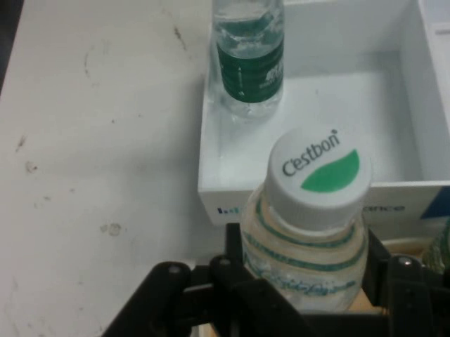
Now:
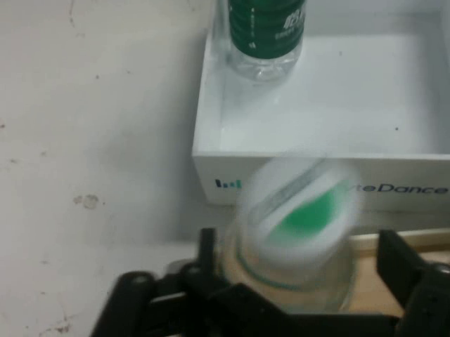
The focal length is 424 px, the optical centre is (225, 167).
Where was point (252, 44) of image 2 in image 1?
[241, 92]
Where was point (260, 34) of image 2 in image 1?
[247, 85]
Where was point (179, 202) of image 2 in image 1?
[188, 226]
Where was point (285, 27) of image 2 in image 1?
[267, 79]
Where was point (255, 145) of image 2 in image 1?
[249, 174]
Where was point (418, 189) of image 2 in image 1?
[380, 207]
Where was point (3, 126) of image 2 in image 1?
[36, 167]
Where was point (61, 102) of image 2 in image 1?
[83, 145]
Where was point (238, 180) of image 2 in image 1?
[235, 207]
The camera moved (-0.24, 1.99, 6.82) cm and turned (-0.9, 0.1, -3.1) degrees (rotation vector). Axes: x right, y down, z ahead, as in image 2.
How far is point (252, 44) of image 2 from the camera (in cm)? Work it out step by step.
Match in image 1: (241, 92)
Lens distortion: small
Without the rotation = (241, 92) rotated by (0.9, -0.1, 3.1) degrees = (245, 86)
Shift in y = 86 - 44 = 42 px
Pixels from centre = 86 - 167 = -81 px
Depth = (focal length * move down - pixels from centre * move ahead) / shift = (424 * 1.99 - (-81) * 6.82) / 42 = (843.76 - (-552.42)) / 42 = 1396.18 / 42 = 33.2 cm
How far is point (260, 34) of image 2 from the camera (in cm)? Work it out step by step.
Match in image 1: (247, 85)
Lens distortion: small
Without the rotation = (247, 85) rotated by (0.9, -0.1, 3.1) degrees = (251, 79)
Shift in y = 79 - 34 = 45 px
Pixels from centre = 79 - 167 = -88 px
Depth = (focal length * move down - pixels from centre * move ahead) / shift = (424 * 1.99 - (-88) * 6.82) / 45 = (843.76 - (-600.16)) / 45 = 1443.92 / 45 = 32.1 cm
